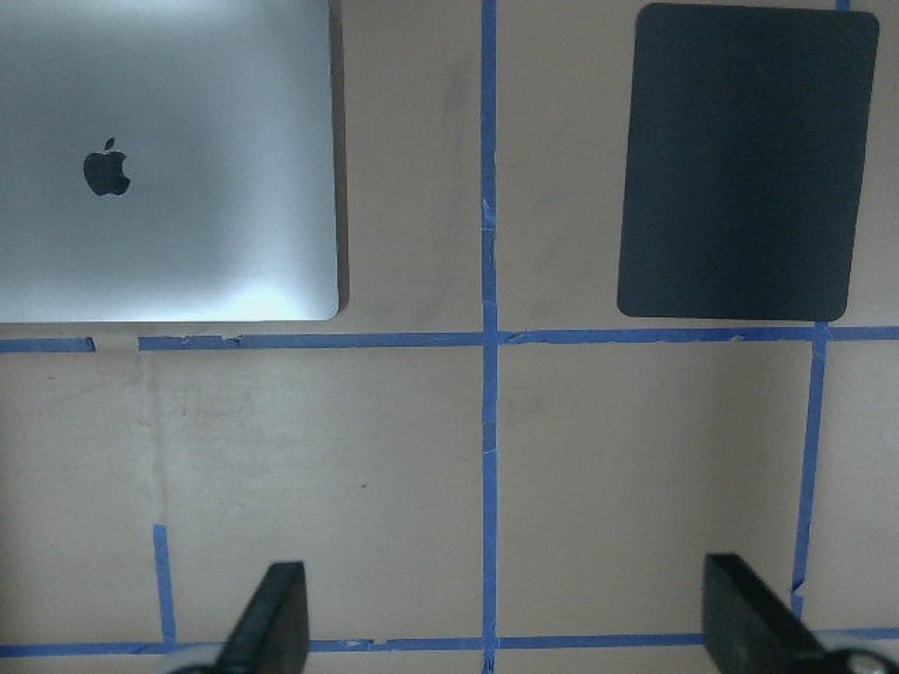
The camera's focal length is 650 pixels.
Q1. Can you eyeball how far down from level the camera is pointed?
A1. 80 deg

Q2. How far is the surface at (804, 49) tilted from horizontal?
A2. 0 deg

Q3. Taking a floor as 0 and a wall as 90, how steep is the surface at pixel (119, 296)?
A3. 2 deg

